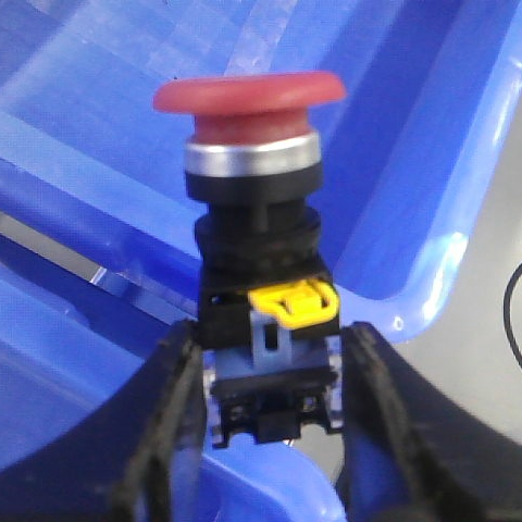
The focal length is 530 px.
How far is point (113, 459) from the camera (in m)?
0.069
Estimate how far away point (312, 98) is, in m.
0.104
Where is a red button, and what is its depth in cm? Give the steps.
Location: (236, 109)
Opposite edges: (248, 76), (252, 142)
Apparent span = √((252 - 248)² + (142 - 76)²) = 66 px
Physical span ≈ 1.2 cm
Distance from the camera = focal length × physical span / apparent span = 530 × 1.2 / 66 = 9.6 cm
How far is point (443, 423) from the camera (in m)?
0.080
